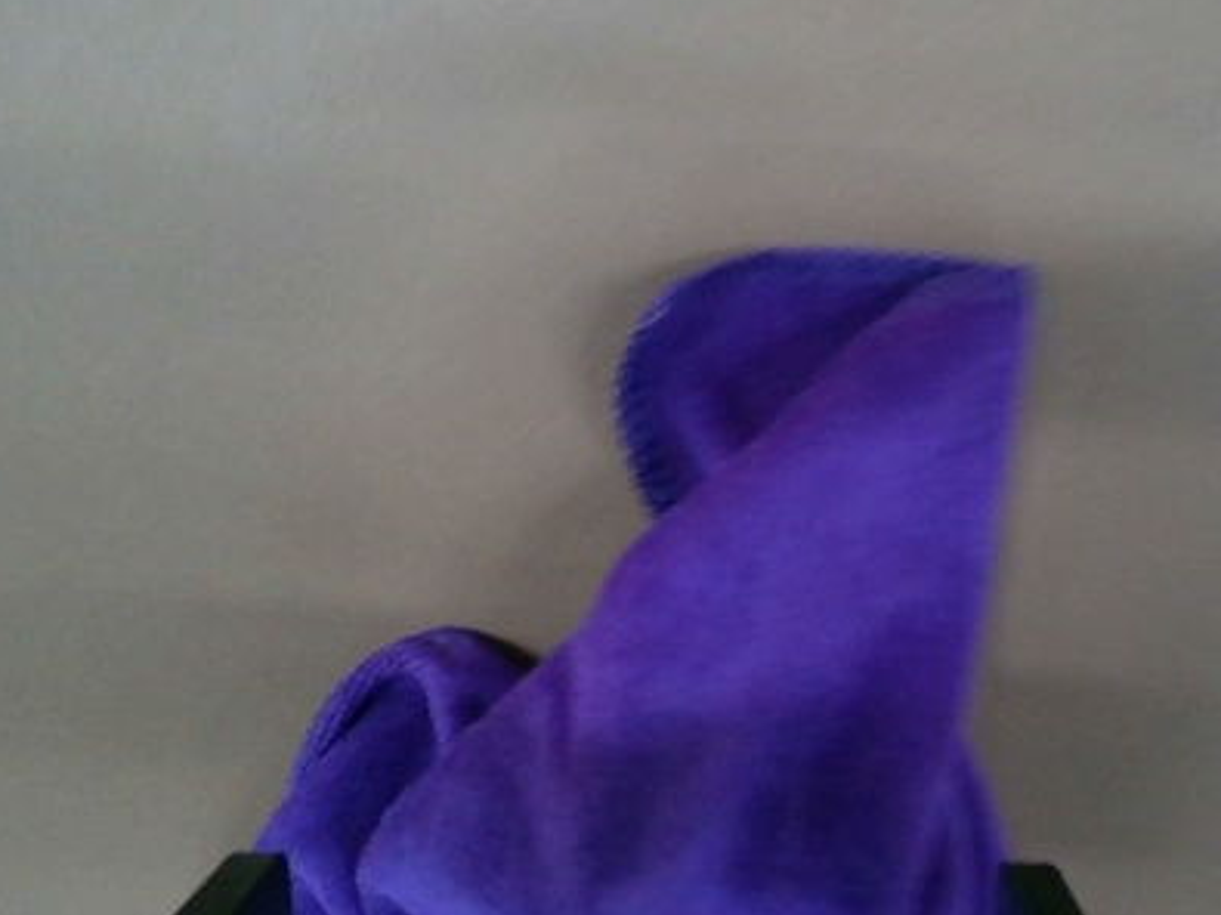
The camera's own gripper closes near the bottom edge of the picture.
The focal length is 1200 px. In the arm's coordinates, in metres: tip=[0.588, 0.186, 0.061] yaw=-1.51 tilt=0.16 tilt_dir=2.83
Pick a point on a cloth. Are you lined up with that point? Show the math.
Cloth: at (647, 894)
Where the gripper would land: (676, 769)
Gap right in the picture ≈ -0.004 m
Gap up in the picture ≈ -0.022 m
Picture right, in the arm's axes = (cos(yaw), sin(yaw)) = (cos(-1.51), sin(-1.51)) = (0.061, -0.998)
Picture up, in the arm's axes = (-sin(yaw), cos(yaw)) = (0.998, 0.061)
Move = gap right × picture right + gap up × picture up = -0.004 × (0.061, -0.998) + (-0.022) × (0.998, 0.061) = (-0.022, 0.003) m
New position = tip + move = (0.588, 0.186) + (-0.022, 0.003) = (0.566, 0.189) m
Length of the move = √((-0.022)² + 0.003²) = 0.022 m
Lined up (within 0.02 m)? 0.022 ≥ 0.02, so no
